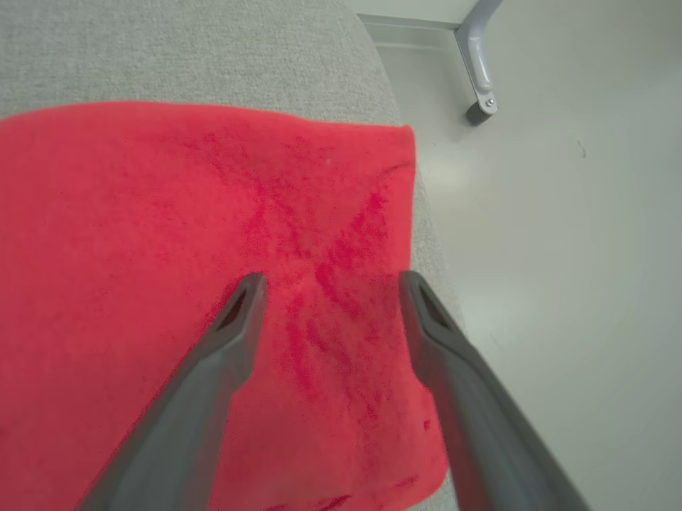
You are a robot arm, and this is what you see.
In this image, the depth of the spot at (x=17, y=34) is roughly 17.3 cm.
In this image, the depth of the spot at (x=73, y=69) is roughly 17.9 cm.
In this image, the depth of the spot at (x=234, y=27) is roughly 16.5 cm.
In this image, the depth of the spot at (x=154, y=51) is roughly 19.9 cm.
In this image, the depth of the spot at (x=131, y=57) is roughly 19.4 cm.
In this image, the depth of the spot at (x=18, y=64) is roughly 16.8 cm.
